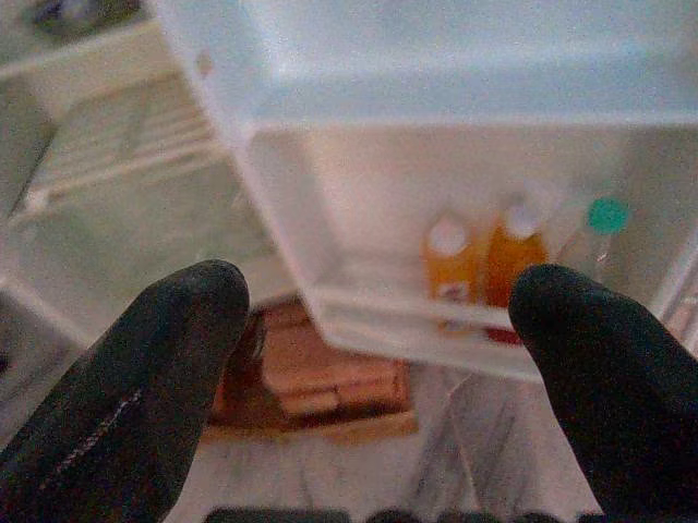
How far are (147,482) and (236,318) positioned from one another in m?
0.040

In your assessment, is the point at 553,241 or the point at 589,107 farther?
the point at 553,241

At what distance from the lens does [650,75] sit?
0.257 meters

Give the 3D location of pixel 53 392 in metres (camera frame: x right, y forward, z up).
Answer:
(-0.041, 0.061, -0.018)

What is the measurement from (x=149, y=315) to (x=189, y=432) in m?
0.021

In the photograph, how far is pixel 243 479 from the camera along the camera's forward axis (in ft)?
2.617

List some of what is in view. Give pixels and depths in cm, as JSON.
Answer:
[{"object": "green cap", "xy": [600, 223], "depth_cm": 35.6}]

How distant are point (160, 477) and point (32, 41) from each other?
1.973 feet

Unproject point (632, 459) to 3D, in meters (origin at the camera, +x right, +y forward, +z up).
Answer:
(0.041, 0.064, -0.029)

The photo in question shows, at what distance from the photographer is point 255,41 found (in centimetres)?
33.3

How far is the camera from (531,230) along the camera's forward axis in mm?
403

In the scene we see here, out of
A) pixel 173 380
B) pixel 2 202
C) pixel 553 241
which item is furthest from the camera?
pixel 2 202

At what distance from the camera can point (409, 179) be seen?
41.3cm

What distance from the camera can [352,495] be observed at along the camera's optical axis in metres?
0.745

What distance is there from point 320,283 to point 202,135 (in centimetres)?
26.3

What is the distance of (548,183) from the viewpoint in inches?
14.36

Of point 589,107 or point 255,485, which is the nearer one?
point 589,107

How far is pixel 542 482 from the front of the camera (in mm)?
700
